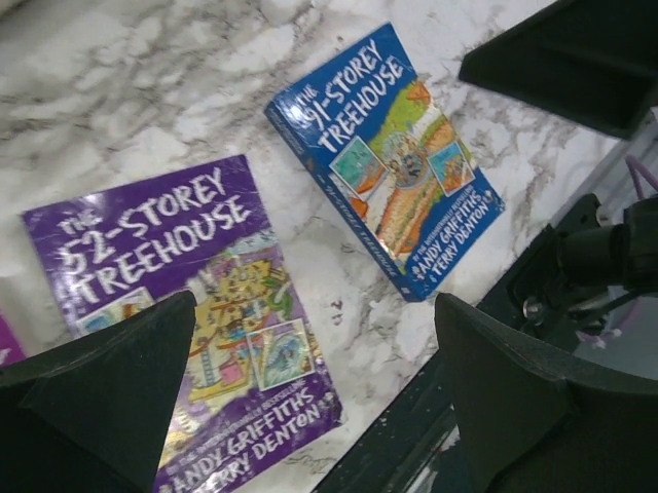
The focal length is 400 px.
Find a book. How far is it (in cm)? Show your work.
Location: (362, 122)
Endpoints: (325, 64), (455, 264)
Size in pixels = √((455 − 325)² + (264 − 64)²) = 239 px
True size ≈ 19.4 cm
Depth = focal length × true size ÷ size in pixels = 400 × 19.4 ÷ 239 = 32.5 cm
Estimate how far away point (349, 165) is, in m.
0.310
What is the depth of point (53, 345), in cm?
23.1
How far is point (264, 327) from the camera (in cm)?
26.5
